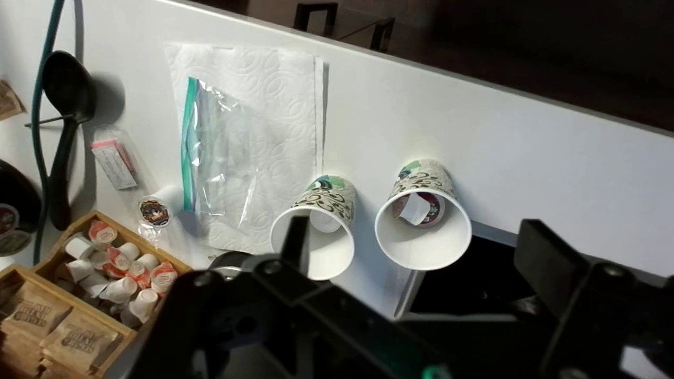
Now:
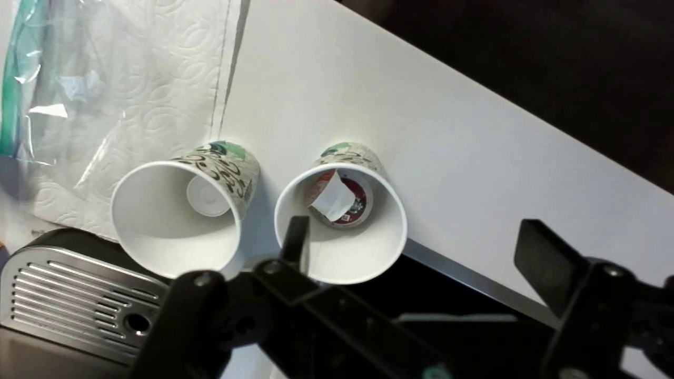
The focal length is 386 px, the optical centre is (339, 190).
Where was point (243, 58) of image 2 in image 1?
[330, 114]
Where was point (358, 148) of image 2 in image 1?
[426, 166]
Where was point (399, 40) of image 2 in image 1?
[444, 77]
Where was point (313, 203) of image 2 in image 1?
[400, 214]
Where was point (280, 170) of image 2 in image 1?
[370, 188]
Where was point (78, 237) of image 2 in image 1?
[240, 257]
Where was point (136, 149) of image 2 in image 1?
[268, 191]
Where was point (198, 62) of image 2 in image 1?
[300, 124]
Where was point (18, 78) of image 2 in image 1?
[192, 162]
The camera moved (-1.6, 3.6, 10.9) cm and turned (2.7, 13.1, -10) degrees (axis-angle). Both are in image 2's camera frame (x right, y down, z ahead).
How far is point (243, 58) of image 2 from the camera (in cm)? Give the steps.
In image 1: (330, 114)
Lens distortion: small
Without the rotation = (330, 114) rotated by (-2.7, -13.1, 10) degrees = (253, 123)
Shift in y = 123 - 58 = 65 px
Pixels from centre = 123 - 190 = -67 px
Depth = (focal length · move down - pixels from centre · move ahead) / shift = (386 · 3.6 - (-67) · 10.9) / 65 = (1389.6 - (-730.3)) / 65 = 2119.9 / 65 = 32.6 cm
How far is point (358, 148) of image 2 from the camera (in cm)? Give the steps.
In image 1: (426, 166)
Lens distortion: small
Without the rotation = (426, 166) rotated by (-2.7, -13.1, 10) degrees = (338, 192)
Shift in y = 192 - 148 = 44 px
Pixels from centre = 192 - 190 = 2 px
Depth = (focal length · move down - pixels from centre · move ahead) / shift = (386 · 3.6 - 2 · 10.9) / 44 = (1389.6 - 21.8) / 44 = 1367.8 / 44 = 31.1 cm
